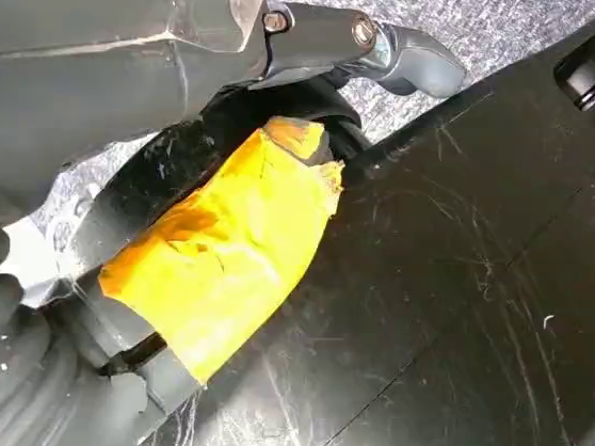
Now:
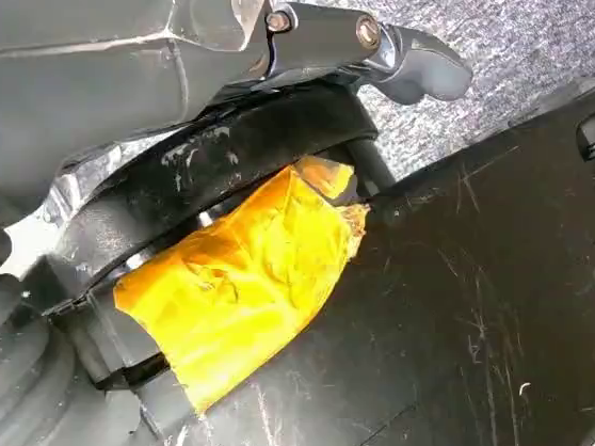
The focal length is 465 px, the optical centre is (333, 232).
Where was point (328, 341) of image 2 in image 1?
[326, 295]
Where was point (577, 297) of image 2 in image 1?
[589, 226]
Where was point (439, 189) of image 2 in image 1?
[417, 139]
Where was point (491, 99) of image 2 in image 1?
hidden
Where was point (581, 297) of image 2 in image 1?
[594, 225]
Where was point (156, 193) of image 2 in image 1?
[142, 185]
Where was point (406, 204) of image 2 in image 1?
[386, 157]
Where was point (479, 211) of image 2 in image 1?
[462, 155]
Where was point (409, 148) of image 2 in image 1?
hidden
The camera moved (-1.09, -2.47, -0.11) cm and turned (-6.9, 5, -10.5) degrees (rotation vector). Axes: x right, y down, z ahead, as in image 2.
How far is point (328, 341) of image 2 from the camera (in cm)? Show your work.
Match in image 1: (326, 295)
Lens distortion: small
With the camera's turn undone = (326, 295) rotated by (6.9, -5, 10.5) degrees = (279, 233)
Shift in y = 233 - 341 = -108 px
Pixels from centre = 233 - 232 = 1 px
Depth = (focal length * move down - pixels from centre * move ahead) / shift = (465 * (-2.47) - 1 * (-0.11)) / (-108) = (-1148.55 - (-0.11)) / (-108) = -1148.44 / (-108) = 10.6 cm
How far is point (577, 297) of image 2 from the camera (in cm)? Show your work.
Match in image 1: (589, 226)
Lens distortion: small
With the camera's turn undone = (589, 226) rotated by (6.9, -5, 10.5) degrees = (541, 213)
Shift in y = 213 - 297 = -84 px
Pixels from centre = 213 - 232 = -19 px
Depth = (focal length * move down - pixels from centre * move ahead) / shift = (465 * (-2.47) - (-19) * (-0.11)) / (-84) = (-1148.55 - 2.09) / (-84) = -1150.64 / (-84) = 13.7 cm
